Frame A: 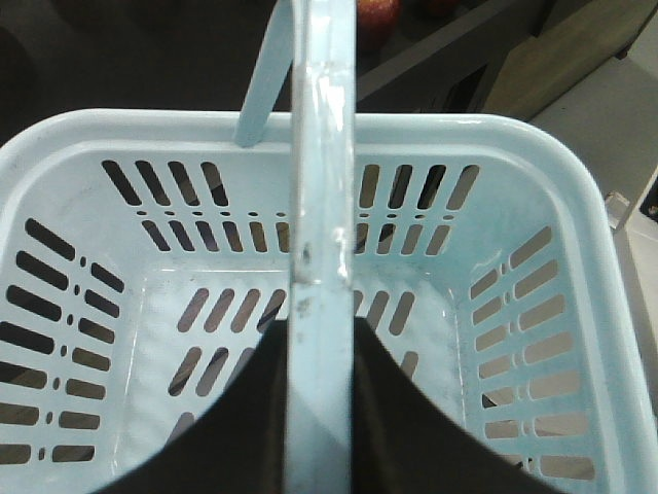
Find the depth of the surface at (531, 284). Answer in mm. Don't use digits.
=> Two hundred sixty-two millimetres.
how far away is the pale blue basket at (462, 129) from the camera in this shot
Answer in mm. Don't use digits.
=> Two hundred thirty-two millimetres.
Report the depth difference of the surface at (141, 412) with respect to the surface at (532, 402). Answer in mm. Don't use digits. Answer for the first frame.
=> Seventy-six millimetres.
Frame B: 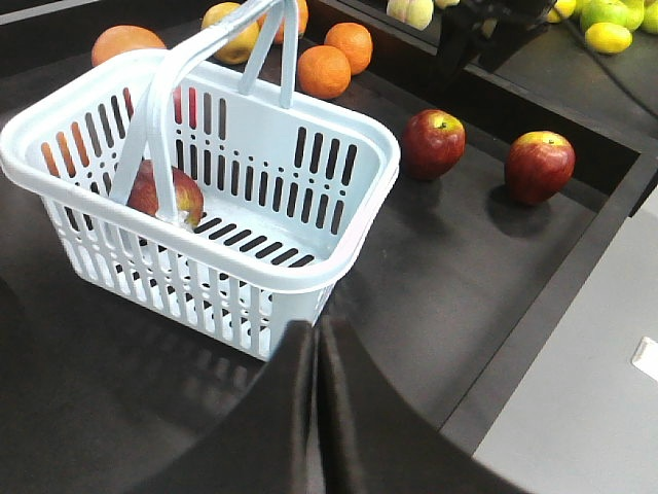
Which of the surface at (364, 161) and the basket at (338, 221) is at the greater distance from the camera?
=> The basket at (338, 221).
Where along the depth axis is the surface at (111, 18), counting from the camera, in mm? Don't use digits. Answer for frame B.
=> Seven hundred twenty-eight millimetres.
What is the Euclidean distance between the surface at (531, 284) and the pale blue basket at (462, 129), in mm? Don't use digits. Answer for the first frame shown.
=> Ninety-one millimetres.
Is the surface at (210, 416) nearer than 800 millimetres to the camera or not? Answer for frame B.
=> Yes.
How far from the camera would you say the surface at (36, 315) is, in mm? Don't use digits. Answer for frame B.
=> Four hundred twenty-two millimetres.
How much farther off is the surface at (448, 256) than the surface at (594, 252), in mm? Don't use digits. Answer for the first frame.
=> One hundred twenty-two millimetres.
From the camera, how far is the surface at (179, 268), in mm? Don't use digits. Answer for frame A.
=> Three hundred fifty-one millimetres.
